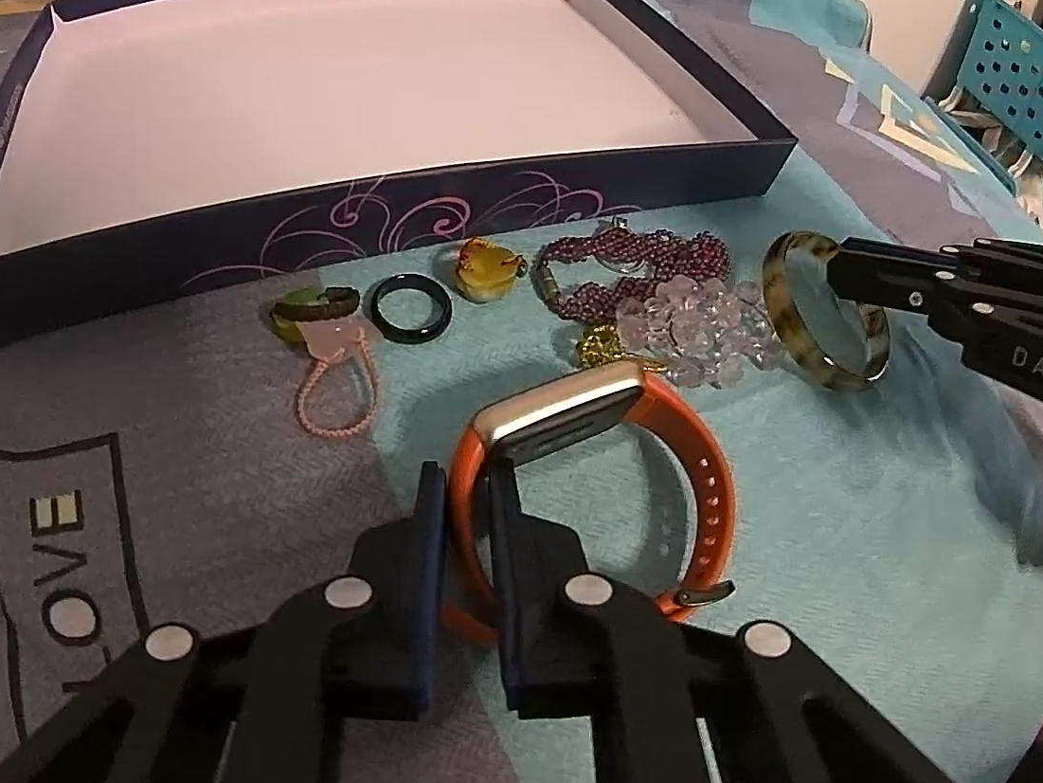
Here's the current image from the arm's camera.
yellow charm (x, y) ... x=484, y=272
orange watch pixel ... x=692, y=460
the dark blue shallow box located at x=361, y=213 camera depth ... 15.1 cm
